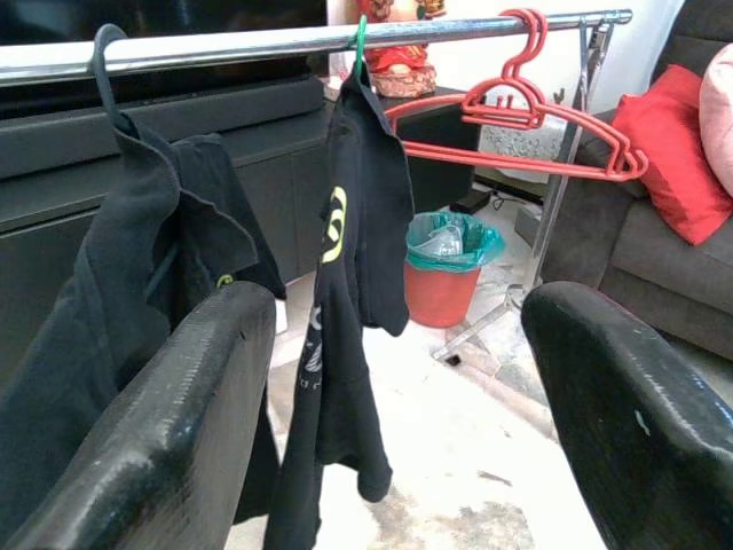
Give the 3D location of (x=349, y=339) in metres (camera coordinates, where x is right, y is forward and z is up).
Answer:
(-0.017, 0.395, -0.056)

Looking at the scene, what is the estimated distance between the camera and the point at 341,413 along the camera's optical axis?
0.429 meters

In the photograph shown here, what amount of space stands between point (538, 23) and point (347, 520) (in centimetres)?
85.7

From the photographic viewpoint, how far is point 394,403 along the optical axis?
1088mm

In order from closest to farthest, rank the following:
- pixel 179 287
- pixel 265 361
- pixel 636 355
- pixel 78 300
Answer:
1. pixel 636 355
2. pixel 265 361
3. pixel 78 300
4. pixel 179 287

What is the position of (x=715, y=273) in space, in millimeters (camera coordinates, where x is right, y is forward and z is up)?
(786, 1040, 1)

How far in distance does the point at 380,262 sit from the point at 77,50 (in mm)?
320

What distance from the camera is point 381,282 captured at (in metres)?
0.517

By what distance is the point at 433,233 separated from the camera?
132.1cm

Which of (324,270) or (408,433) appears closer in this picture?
(324,270)

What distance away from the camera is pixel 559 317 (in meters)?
0.087

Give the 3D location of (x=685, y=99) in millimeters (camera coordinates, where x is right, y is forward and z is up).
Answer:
(725, 1050, 401)

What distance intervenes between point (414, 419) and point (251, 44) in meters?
0.894

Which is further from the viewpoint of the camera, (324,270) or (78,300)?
(324,270)

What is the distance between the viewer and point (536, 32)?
534 mm

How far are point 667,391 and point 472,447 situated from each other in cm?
101.8

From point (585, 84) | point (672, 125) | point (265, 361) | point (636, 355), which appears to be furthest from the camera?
point (672, 125)

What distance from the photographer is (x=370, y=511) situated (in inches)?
34.46

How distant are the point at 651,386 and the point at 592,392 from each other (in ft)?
0.040

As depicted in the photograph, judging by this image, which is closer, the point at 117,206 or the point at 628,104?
the point at 117,206

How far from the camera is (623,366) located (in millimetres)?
67

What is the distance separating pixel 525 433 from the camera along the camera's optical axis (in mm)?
1026

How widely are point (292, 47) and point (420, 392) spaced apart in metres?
0.910
